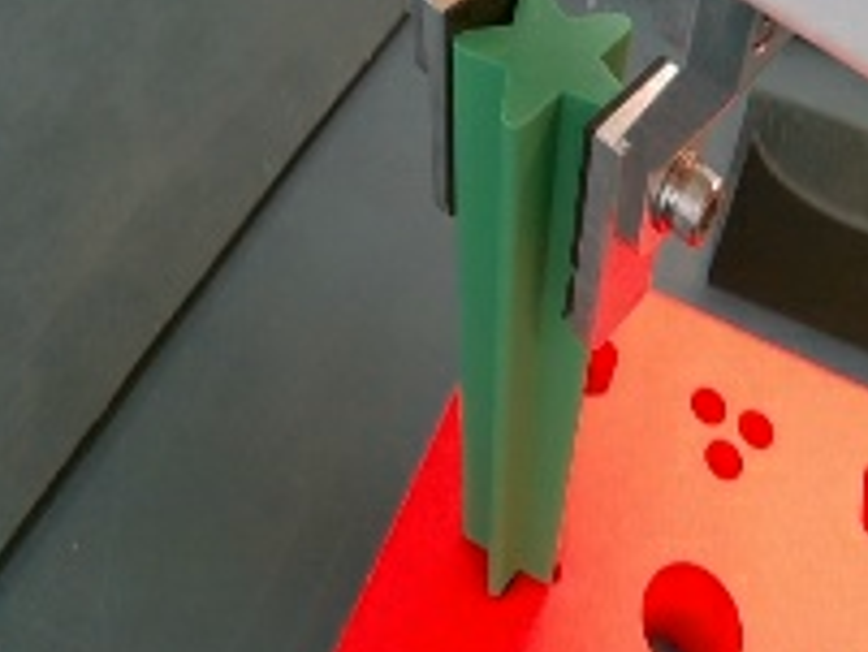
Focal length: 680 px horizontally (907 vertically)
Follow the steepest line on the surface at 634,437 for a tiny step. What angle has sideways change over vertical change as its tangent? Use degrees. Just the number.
90
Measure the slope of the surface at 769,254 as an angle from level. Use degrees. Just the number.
89
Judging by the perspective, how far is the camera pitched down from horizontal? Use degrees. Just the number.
48
